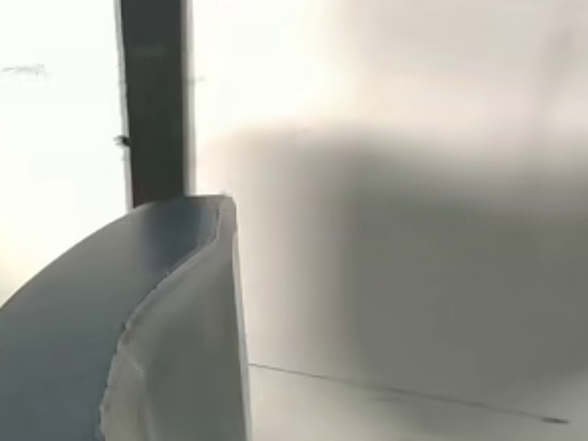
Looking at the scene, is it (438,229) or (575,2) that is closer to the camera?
(575,2)

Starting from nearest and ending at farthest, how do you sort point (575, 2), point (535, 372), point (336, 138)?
1. point (575, 2)
2. point (336, 138)
3. point (535, 372)

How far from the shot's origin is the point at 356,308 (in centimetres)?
23.7

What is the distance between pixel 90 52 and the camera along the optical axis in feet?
0.697

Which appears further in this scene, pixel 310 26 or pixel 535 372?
pixel 535 372

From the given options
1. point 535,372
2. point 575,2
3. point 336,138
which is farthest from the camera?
point 535,372

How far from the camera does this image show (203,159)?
0.729 feet

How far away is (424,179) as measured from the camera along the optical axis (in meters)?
0.214

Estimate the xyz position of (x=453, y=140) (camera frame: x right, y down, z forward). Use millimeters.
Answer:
(41, -21, 208)

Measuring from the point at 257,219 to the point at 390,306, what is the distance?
0.157ft

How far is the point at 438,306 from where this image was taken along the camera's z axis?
23.2 centimetres

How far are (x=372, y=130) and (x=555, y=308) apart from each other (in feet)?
0.244

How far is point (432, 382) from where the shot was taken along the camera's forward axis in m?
0.246

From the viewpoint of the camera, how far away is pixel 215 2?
0.201 metres

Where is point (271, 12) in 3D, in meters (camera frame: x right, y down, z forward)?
(-0.006, -0.052, 0.200)

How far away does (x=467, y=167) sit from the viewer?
0.691 ft

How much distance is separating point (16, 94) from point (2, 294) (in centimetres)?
7.5

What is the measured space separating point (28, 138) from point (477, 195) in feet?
0.428

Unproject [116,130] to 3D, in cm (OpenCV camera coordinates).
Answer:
(-5.1, -2.6, 22.2)

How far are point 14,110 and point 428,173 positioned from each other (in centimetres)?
12.0

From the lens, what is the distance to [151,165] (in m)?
0.226

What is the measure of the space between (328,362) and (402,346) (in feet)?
0.080
